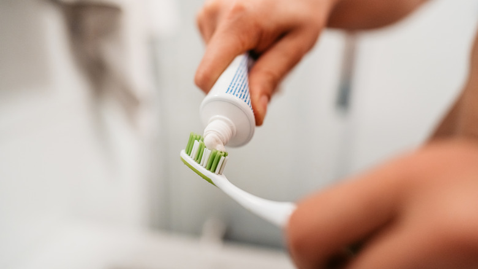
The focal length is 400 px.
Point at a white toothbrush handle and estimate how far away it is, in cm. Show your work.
Location: (257, 202)
Endpoints: (211, 179), (288, 218)
Apparent size = sqrt((288 - 211)**2 + (218 - 179)**2) = 86 px
True size ~ 5.1 cm
Distance from the camera = focal length * true size / apparent size = 400 * 5.1 / 86 = 23.7 cm
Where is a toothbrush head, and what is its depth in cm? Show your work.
Location: (203, 158)
Endpoints: (187, 144), (222, 174)
Apparent size = sqrt((222 - 187)**2 + (174 - 144)**2) = 46 px
True size ~ 2.8 cm
Distance from the camera = focal length * true size / apparent size = 400 * 2.8 / 46 = 24.3 cm
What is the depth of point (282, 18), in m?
0.305
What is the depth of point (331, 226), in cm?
20.4
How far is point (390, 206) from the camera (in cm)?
19.7
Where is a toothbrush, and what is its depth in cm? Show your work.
Location: (216, 177)
Endpoints: (186, 147), (285, 223)
Apparent size = sqrt((285 - 186)**2 + (223 - 147)**2) = 125 px
True size ~ 7.6 cm
Distance from the camera = focal length * true size / apparent size = 400 * 7.6 / 125 = 24.3 cm
